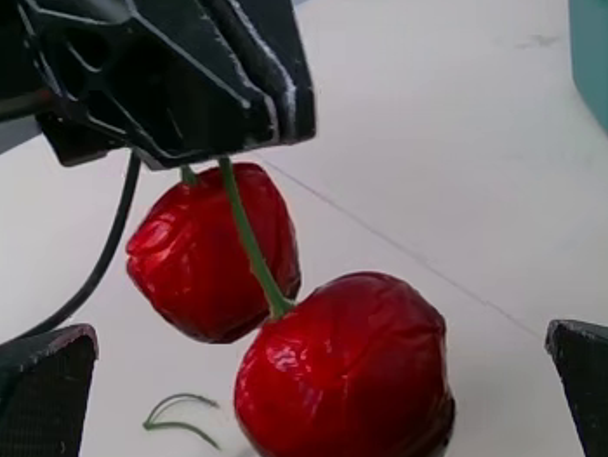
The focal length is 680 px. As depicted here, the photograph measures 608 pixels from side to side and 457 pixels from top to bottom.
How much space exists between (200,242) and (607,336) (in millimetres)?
58

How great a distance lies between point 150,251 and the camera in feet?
0.341

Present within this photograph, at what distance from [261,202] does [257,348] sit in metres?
0.023

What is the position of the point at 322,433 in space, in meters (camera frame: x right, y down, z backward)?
(0.002, 0.025, -0.081)

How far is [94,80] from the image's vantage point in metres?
0.103

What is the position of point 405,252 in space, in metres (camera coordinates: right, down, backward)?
(0.065, 0.016, -0.441)

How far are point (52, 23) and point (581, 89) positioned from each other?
488 millimetres

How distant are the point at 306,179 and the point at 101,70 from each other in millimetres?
434

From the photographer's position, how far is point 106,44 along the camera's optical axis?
0.334ft

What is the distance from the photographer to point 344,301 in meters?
0.090

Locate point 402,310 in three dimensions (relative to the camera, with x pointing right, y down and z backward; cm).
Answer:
(1.3, 1.1, -8.8)

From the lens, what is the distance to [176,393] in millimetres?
378

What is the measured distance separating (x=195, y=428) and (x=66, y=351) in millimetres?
284

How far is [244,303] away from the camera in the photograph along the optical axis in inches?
4.26

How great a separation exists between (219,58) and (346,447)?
0.051 metres

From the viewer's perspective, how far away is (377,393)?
82 mm

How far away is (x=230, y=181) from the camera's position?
3.93 inches

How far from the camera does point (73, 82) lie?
4.26 inches
